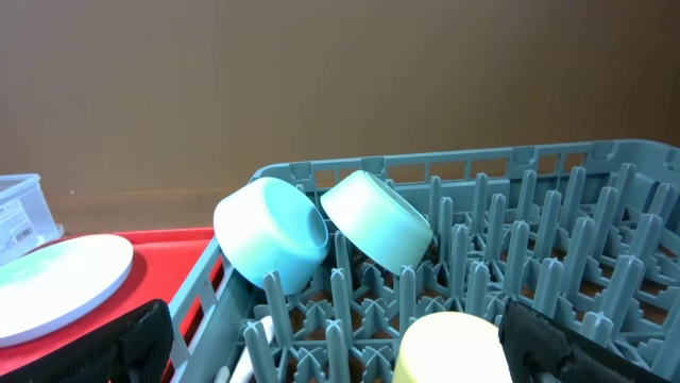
Tell me the distance between the camera and the blue bowl at pixel (271, 234). Use centimeters. Answer: 29.5 centimeters
In the actual world, the yellow cup at pixel (446, 346) is how far from the blue bowl at pixel (271, 234)? Use centimeters. Answer: 17.3 centimeters
farther from camera: the rack or the green bowl at pixel (377, 218)? Answer: the rack
